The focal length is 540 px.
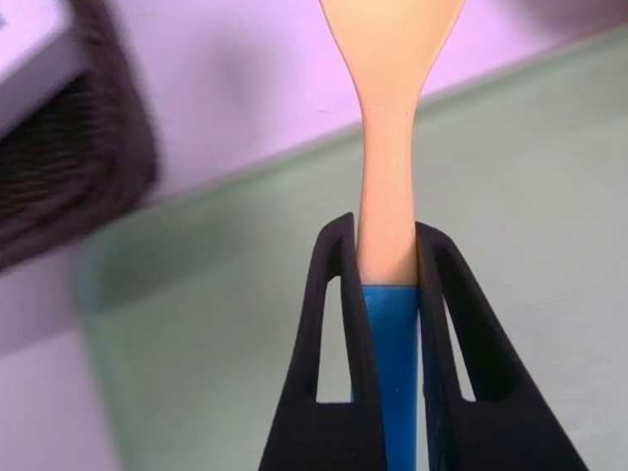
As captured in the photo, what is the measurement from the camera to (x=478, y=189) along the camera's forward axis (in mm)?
266

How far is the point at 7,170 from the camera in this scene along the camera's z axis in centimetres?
30.0

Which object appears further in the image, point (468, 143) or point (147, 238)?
point (147, 238)

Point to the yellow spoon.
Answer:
(386, 53)

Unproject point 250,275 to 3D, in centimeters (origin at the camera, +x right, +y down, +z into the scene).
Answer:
(-3.2, 2.1, 27.9)

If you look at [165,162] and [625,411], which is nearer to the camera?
[625,411]

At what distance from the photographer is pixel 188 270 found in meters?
0.285

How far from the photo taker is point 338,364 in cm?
25.0

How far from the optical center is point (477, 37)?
11.08 inches

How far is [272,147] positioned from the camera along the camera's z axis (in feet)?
0.950

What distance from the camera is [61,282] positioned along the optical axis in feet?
0.979

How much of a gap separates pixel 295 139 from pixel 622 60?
17.1 centimetres

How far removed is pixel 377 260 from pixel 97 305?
0.225 metres

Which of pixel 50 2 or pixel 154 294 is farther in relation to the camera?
pixel 154 294

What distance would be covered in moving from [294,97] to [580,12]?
155 mm

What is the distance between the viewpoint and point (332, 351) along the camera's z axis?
0.253m

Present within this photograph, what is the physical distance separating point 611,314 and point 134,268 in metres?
0.241

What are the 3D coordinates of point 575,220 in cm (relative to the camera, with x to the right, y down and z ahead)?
(12.8, -0.7, 25.7)
